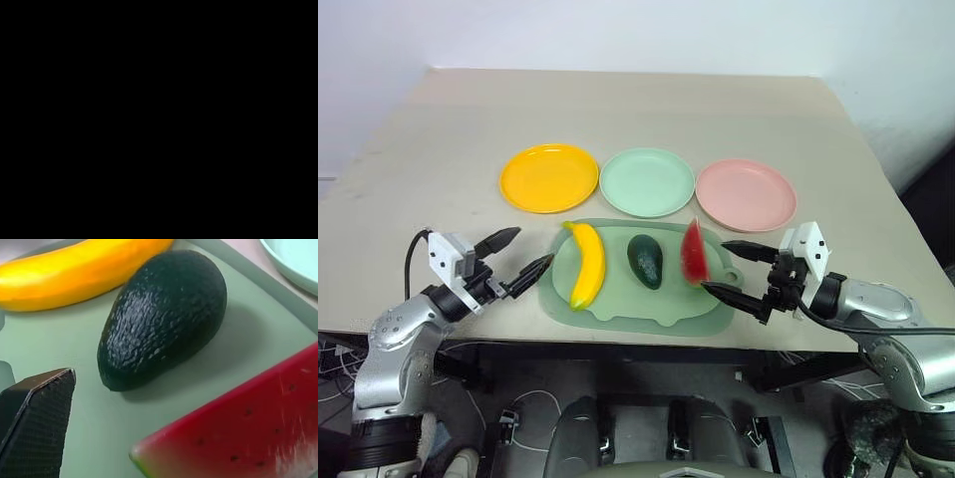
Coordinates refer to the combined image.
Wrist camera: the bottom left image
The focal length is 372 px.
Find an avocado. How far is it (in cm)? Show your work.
Pixel: (162, 317)
Edges: (100, 378), (214, 265)
Size in the image = √((214 - 100)² + (378 - 265)²) = 161 px
Real size ≈ 9.0 cm
Depth = focal length · real size / size in the image = 372 · 9.0 / 161 = 20.8 cm
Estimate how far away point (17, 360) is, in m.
0.235
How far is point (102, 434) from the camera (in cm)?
19.3
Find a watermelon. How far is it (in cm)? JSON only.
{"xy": [274, 428], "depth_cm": 14.0}
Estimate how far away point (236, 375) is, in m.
0.215
